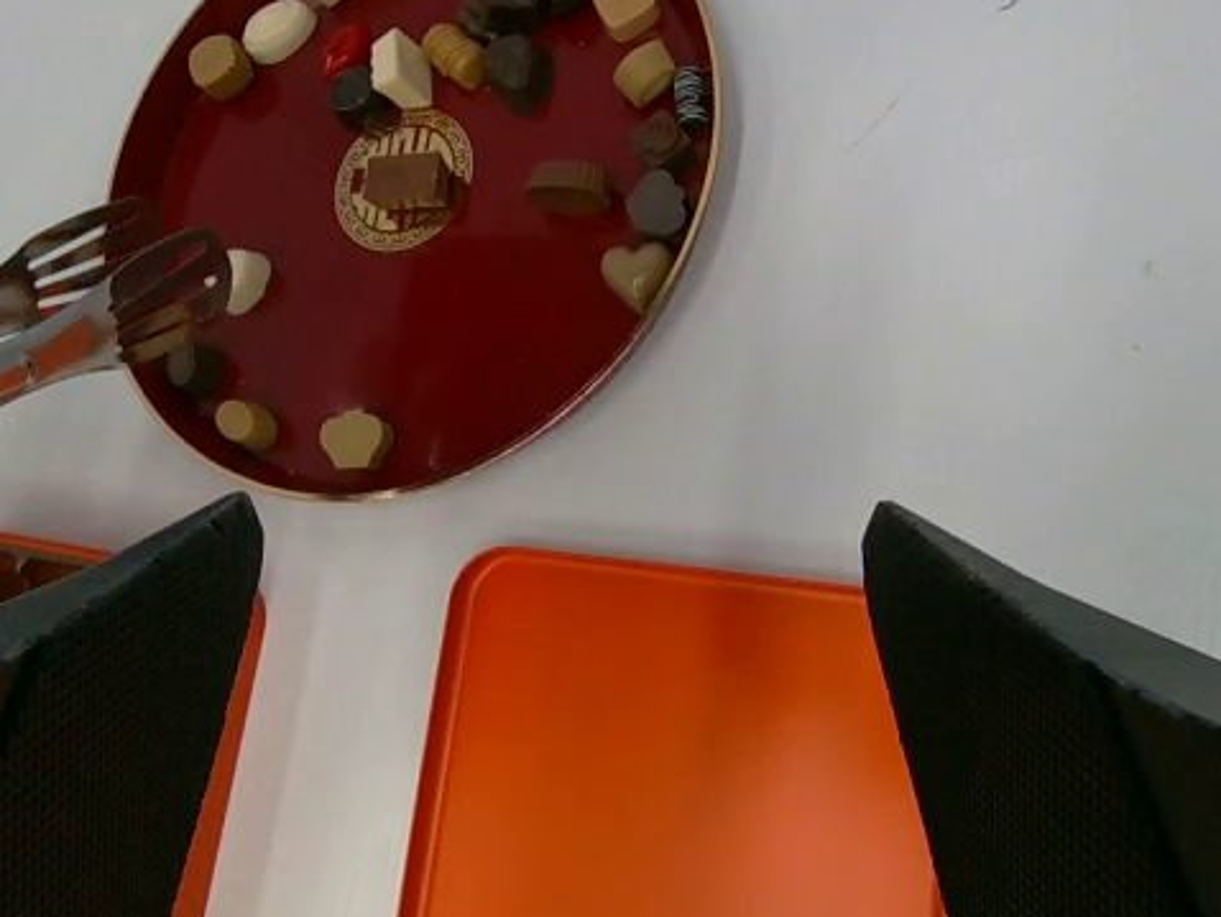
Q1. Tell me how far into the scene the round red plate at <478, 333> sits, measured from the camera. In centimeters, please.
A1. 41.7 cm

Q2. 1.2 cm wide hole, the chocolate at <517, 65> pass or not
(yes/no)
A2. No

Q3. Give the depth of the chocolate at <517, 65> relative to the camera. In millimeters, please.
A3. 424 mm

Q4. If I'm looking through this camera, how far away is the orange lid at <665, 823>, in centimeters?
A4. 34.5 cm

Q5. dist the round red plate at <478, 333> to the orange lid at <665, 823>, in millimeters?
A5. 202 mm

